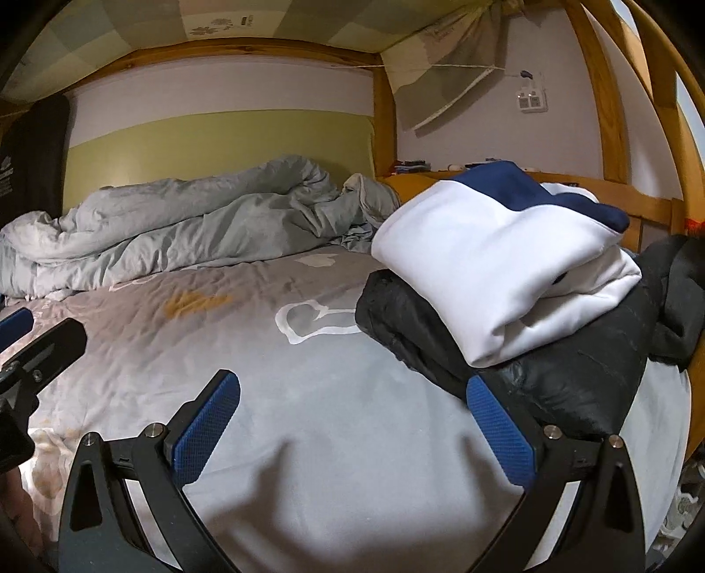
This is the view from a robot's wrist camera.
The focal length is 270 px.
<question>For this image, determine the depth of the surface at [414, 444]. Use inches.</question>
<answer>5.3in</answer>
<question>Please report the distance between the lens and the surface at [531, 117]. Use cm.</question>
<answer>57.7cm</answer>
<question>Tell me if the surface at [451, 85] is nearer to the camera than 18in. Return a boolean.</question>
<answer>false</answer>
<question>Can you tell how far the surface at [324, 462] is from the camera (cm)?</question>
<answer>12.4cm</answer>
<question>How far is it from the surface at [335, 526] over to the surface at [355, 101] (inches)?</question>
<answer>57.1in</answer>
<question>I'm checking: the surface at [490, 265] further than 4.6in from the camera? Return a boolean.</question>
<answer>true</answer>
